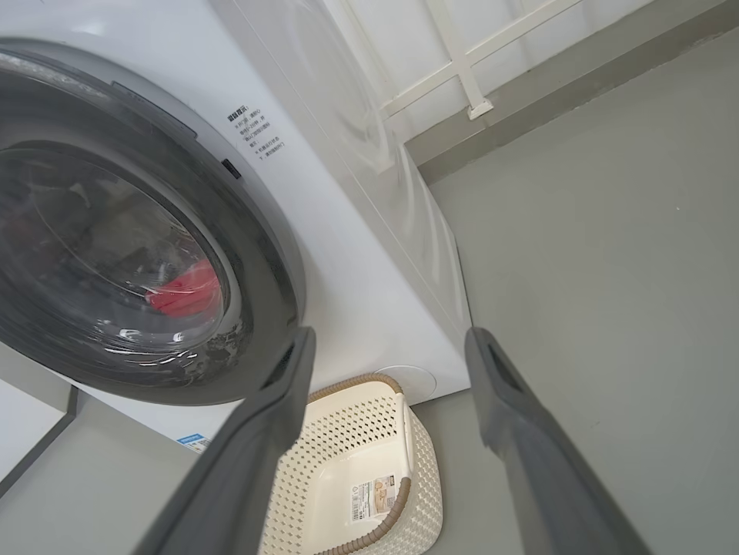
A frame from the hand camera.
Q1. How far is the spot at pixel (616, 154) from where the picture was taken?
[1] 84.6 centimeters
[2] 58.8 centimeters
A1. 1

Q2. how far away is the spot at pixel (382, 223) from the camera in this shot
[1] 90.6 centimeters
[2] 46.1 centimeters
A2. 2

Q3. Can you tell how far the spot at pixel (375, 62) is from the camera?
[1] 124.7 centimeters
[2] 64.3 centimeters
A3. 1

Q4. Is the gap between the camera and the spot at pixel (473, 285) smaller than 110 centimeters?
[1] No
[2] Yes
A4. 2

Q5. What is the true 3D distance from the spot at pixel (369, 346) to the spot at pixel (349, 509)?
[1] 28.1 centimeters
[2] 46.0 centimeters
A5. 1

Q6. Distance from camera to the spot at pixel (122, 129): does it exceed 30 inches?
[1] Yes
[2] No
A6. 2

